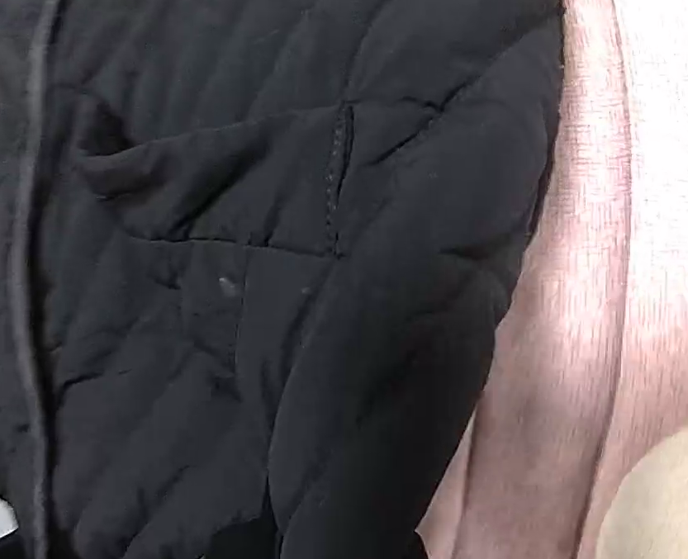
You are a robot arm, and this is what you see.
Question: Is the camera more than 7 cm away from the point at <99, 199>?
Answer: Yes.

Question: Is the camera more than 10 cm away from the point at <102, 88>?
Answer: Yes.

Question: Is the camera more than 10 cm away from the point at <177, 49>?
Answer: Yes.

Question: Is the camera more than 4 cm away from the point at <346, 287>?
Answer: Yes.

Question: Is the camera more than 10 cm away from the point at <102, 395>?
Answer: Yes.

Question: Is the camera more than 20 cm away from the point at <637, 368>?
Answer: No.

